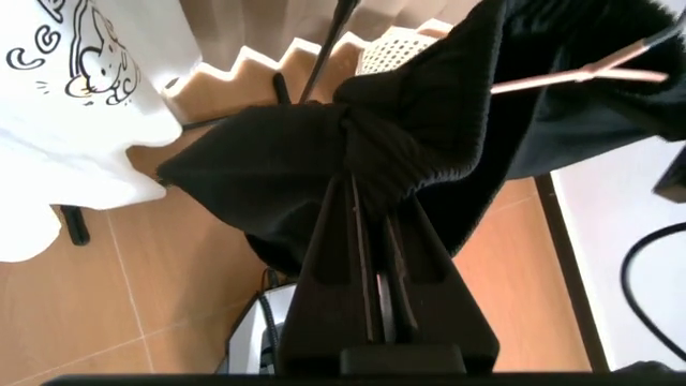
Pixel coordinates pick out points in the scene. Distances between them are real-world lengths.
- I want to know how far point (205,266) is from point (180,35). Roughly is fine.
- roughly 75 cm
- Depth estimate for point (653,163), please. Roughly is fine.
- roughly 108 cm
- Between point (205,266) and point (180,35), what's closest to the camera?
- point (180,35)
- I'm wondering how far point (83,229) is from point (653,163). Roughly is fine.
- roughly 182 cm
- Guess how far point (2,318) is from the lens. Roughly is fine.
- roughly 104 cm
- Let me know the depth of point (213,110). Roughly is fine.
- roughly 125 cm
